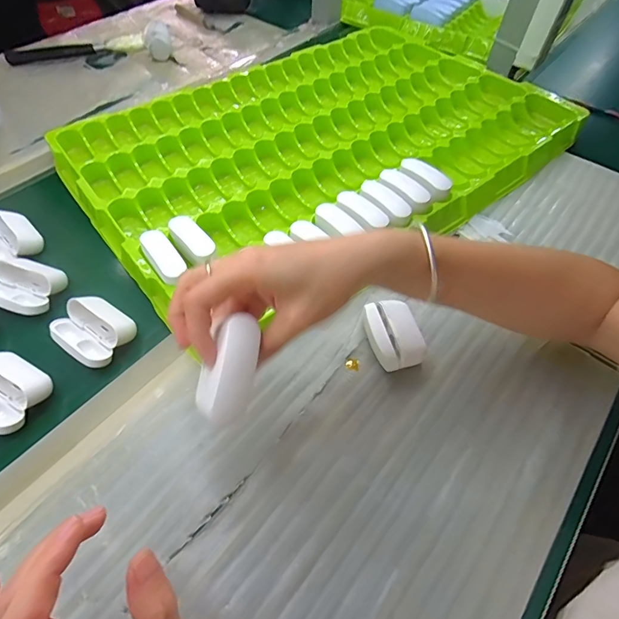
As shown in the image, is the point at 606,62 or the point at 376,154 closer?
the point at 376,154

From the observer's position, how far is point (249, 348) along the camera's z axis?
0.743ft

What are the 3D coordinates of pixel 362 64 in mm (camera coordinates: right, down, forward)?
(83, -383, 614)

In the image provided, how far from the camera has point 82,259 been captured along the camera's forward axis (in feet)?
1.346

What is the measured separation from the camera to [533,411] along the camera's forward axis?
0.315 metres

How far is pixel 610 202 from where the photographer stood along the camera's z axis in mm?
466

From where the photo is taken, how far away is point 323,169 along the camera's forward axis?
1.542 ft

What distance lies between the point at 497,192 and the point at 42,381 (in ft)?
1.648

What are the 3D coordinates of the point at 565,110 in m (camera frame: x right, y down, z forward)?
(0.349, -0.270, 0.537)

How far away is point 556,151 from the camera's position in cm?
53.3

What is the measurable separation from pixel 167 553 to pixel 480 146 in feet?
1.811

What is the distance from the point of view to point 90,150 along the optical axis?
49.3cm

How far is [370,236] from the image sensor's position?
0.238m

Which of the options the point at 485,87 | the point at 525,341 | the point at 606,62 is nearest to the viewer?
the point at 525,341

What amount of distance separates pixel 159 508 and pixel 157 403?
7.9cm

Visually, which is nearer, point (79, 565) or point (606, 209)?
point (79, 565)

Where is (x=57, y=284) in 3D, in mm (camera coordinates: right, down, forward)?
(-243, -23, 369)

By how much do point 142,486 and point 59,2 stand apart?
1.925 m

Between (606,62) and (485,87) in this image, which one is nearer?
(485,87)

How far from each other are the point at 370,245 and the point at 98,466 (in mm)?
255

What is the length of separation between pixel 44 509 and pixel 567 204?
0.589 m

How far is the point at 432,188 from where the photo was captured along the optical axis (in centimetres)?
41.6

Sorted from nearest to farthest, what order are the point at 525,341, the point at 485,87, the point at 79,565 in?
the point at 79,565
the point at 525,341
the point at 485,87
